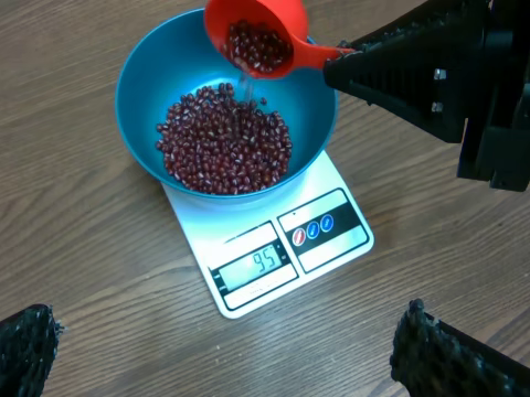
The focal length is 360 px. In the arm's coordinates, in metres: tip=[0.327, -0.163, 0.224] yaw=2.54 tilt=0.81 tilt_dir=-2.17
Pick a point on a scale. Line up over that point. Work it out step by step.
Scale: at (318, 236)
Spot straight below the gripper: (228, 330)
Offset right in the picture ≈ 0.080 m
Offset up in the picture ≈ 0.080 m
Picture right, in the arm's axes = (cos(yaw), sin(yaw)) = (cos(2.54), sin(2.54)) = (-0.824, 0.566)
Picture up, in the arm's axes = (-sin(yaw), cos(yaw)) = (-0.566, -0.824)
Move = offset right · picture right + offset up · picture up = 0.080 · (-0.824, 0.566) + 0.080 · (-0.566, -0.824) = (-0.111, -0.021) m
New position = tip + move = (0.327, -0.163) + (-0.111, -0.021) = (0.216, -0.184) m
Length of the move = √((-0.111)² + (-0.021)²) = 0.113 m
Lined up to begin with (within 0.02 m)? 0.113 ≥ 0.02, so no
